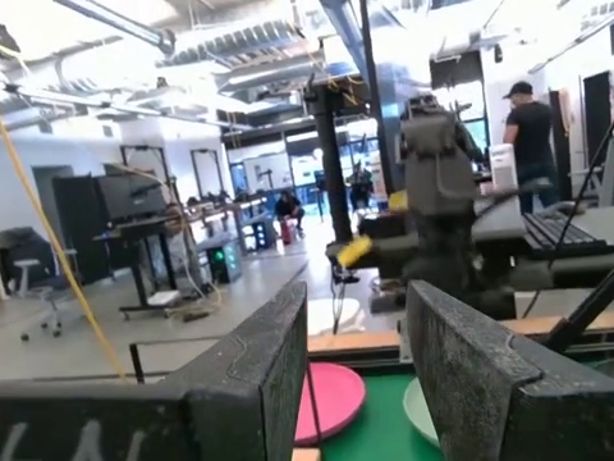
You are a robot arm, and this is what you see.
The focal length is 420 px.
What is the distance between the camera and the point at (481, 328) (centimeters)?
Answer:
8 centimeters
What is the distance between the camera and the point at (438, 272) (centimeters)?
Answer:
37 centimeters
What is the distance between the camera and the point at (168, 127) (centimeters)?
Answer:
544 centimeters
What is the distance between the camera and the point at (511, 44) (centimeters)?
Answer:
500 centimeters
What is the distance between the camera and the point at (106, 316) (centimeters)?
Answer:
423 centimeters
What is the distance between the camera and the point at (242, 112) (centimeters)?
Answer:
543 centimeters
